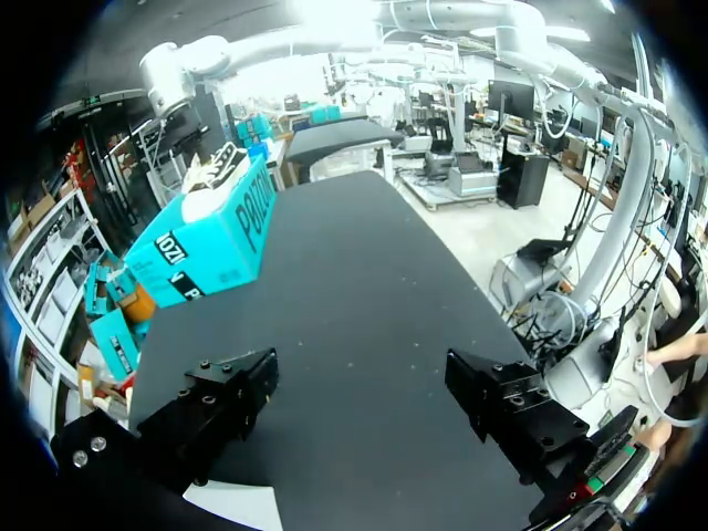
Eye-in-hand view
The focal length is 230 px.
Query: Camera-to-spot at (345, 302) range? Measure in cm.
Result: About 36 centimetres from the camera.
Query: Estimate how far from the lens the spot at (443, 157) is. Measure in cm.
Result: Around 208 centimetres.
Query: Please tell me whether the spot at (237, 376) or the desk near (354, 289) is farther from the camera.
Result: The desk near (354, 289) lies farther out.
